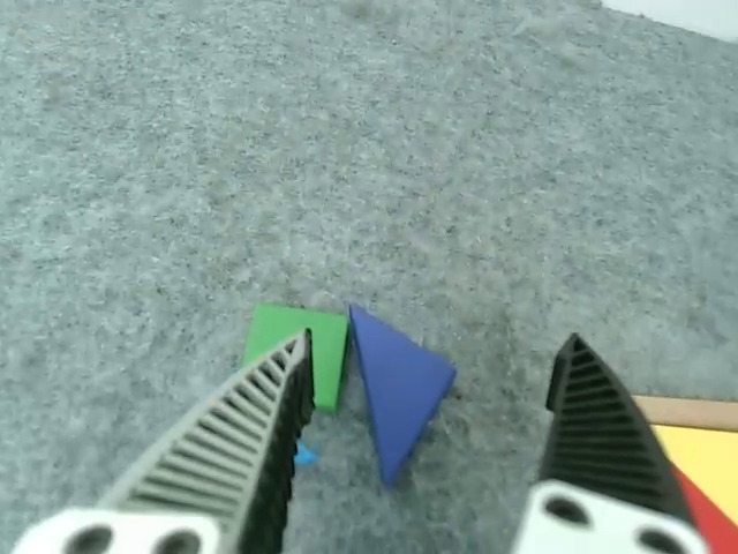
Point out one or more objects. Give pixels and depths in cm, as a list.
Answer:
- blue triangle (398, 381): 18.8 cm
- green square (326, 349): 18.8 cm

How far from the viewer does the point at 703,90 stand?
0.341m

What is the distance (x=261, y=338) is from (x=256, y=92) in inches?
5.55

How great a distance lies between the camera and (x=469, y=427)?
0.636 feet

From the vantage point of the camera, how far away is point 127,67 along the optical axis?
257 mm

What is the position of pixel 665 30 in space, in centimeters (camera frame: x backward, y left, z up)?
(-37.3, -21.2, 17.8)

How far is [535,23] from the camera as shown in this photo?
34.6cm

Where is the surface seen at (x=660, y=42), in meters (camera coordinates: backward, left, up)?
(-0.363, -0.202, 0.165)

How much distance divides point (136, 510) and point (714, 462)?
0.667ft

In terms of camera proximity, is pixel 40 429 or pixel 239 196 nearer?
pixel 40 429

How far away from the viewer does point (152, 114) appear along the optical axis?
9.63 inches

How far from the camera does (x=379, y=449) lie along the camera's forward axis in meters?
0.177

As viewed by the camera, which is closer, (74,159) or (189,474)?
(189,474)

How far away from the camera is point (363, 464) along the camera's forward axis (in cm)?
18.0

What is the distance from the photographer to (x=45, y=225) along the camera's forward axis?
205mm

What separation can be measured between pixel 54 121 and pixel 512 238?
0.214 m

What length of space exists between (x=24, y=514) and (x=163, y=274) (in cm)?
9.0

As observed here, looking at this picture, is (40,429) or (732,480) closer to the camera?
(40,429)
